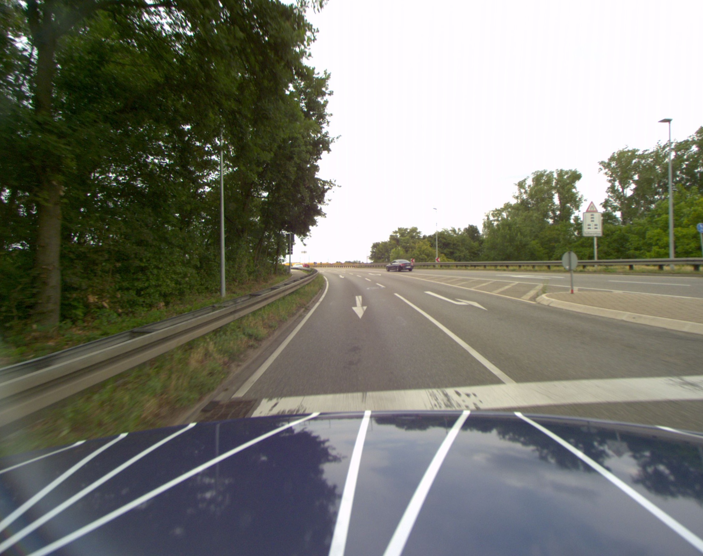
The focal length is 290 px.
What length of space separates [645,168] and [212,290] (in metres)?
81.7

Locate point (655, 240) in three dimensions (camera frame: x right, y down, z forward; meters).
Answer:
(47.77, -5.85, 42.46)

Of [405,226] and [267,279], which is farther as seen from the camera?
[405,226]

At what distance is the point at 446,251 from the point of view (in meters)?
58.0

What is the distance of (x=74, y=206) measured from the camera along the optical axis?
287 inches

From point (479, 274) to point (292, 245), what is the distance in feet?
64.7

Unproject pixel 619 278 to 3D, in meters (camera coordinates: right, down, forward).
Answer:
(14.05, 0.04, 14.38)

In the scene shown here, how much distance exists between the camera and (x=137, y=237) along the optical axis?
802 centimetres

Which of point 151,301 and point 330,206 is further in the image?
point 330,206

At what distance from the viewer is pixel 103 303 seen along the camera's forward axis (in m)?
7.29

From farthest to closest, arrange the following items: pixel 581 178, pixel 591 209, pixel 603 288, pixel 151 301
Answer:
pixel 581 178 > pixel 591 209 > pixel 603 288 > pixel 151 301

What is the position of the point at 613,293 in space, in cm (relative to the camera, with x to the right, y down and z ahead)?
(948, 57, 996)

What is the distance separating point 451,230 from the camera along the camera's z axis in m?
68.7

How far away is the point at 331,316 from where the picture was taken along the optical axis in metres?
8.98

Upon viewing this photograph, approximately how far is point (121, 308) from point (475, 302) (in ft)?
33.6

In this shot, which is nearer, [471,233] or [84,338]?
[84,338]

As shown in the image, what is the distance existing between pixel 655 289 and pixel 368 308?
36.1 ft

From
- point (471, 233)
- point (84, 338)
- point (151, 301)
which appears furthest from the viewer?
point (471, 233)

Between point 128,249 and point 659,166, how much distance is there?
9408 cm

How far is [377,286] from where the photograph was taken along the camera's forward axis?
16864 mm

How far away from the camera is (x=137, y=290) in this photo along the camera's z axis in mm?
8356

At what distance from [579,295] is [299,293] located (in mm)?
9734

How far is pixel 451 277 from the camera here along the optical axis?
2067 cm
